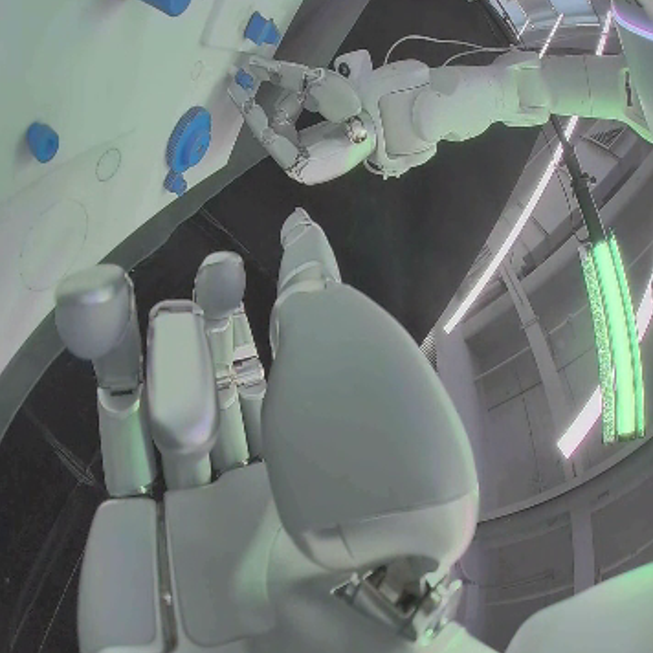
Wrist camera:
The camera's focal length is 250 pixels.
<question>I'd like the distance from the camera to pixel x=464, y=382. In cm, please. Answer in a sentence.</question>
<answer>Pixel x=464, y=382 sits 231.2 centimeters from the camera.</answer>
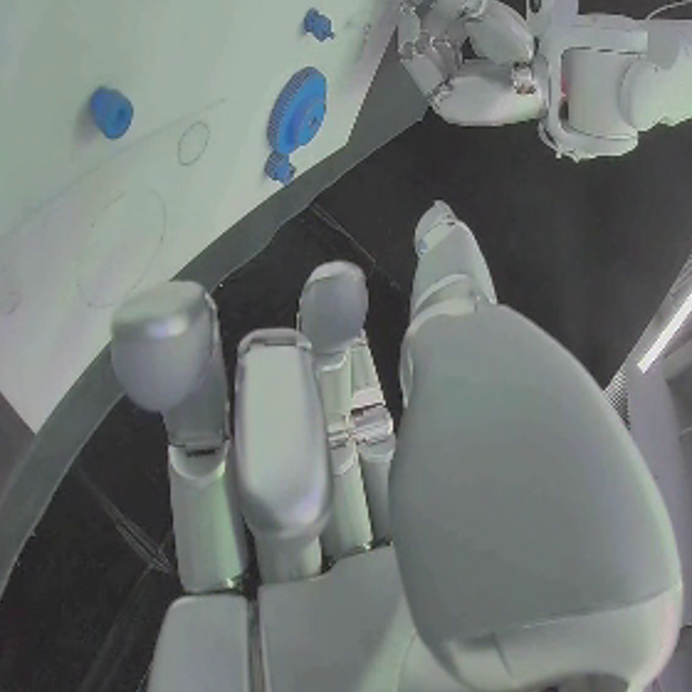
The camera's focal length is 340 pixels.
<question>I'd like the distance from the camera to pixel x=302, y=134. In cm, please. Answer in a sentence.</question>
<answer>Pixel x=302, y=134 sits 25.5 centimeters from the camera.</answer>
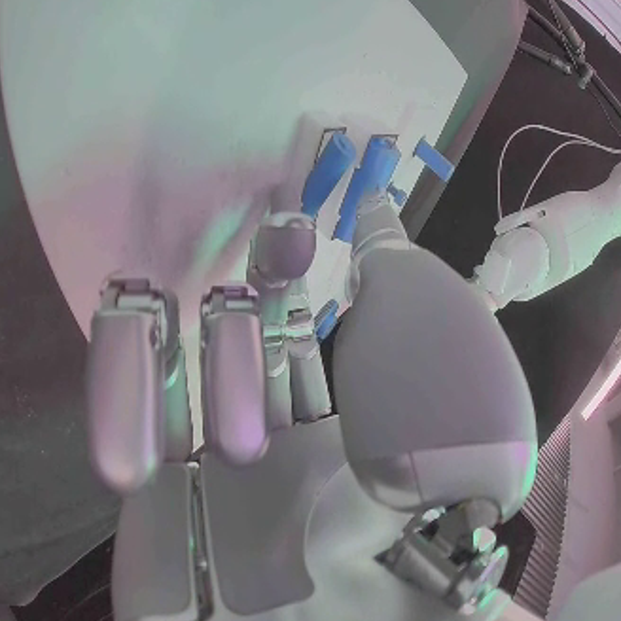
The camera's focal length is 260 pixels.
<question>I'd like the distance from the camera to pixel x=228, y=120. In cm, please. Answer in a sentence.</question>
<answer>Pixel x=228, y=120 sits 8.1 centimeters from the camera.</answer>
